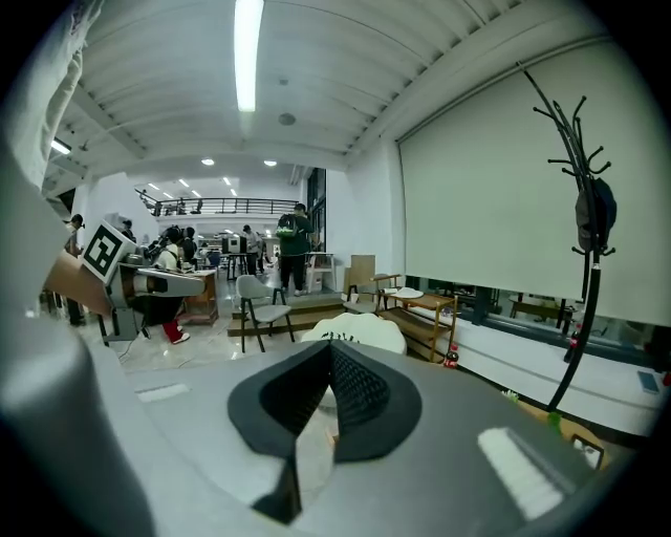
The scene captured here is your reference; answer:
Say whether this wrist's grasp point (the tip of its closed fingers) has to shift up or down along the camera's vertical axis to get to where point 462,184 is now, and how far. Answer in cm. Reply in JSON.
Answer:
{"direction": "up", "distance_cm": 73.2}

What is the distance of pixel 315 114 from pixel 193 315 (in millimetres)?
3267

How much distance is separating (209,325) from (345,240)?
2623 mm

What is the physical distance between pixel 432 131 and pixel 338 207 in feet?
7.225

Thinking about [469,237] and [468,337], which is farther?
[469,237]

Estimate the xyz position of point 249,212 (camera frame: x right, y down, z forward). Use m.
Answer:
(-2.377, -1.376, 4.194)

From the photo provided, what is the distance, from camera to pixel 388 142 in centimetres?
175.6

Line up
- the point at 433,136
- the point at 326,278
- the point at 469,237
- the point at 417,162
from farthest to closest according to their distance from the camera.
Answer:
the point at 326,278 → the point at 417,162 → the point at 433,136 → the point at 469,237

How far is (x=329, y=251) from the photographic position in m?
3.758

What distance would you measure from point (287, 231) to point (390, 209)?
1.479 m

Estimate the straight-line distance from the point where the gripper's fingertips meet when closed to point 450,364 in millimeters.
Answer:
777

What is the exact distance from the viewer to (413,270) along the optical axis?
5.689ft

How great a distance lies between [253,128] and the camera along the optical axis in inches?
69.42

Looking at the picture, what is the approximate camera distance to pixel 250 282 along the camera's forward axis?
155.5 centimetres

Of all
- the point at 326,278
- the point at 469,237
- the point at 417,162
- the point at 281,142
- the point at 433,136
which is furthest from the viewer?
the point at 326,278

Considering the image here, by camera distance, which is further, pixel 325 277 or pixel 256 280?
pixel 325 277

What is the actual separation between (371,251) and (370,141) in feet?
5.289

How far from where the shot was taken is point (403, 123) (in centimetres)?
146.2

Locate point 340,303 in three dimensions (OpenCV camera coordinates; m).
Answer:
(0.137, 0.698, 2.501)

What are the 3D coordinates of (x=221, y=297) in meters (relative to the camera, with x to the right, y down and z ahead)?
(-2.398, 0.814, 3.034)

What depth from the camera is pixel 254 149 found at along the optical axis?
6.746 feet

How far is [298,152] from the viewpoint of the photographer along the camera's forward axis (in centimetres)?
232.9

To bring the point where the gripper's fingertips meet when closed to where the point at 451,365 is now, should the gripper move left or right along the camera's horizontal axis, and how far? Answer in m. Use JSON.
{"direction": "right", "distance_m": 0.526}

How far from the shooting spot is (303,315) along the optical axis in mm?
2220

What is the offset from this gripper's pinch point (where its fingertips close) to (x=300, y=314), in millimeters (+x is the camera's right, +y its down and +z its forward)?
(-454, 743, 2151)

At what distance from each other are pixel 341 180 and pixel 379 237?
1.684 meters
